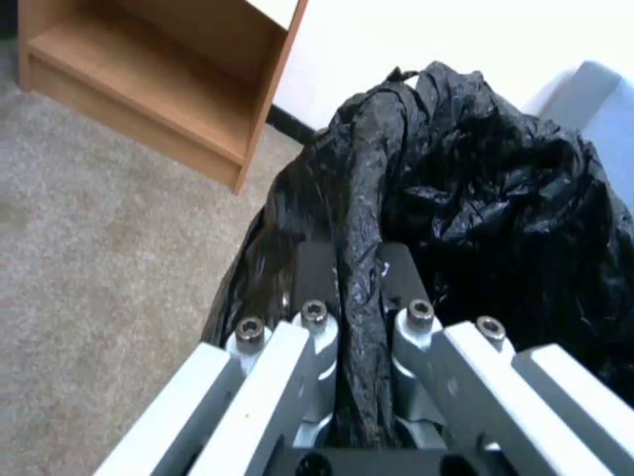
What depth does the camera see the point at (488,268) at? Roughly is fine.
Depth: 22 cm.
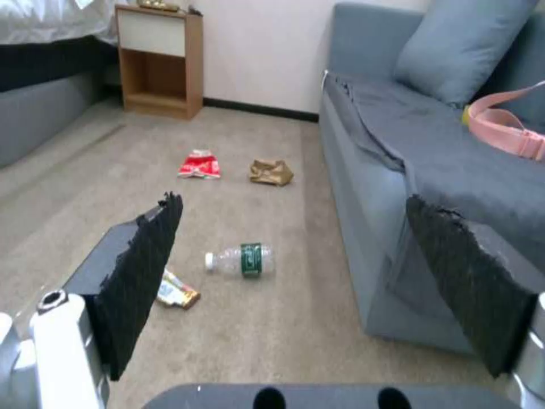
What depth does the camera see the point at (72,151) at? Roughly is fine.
Depth: 119 cm.
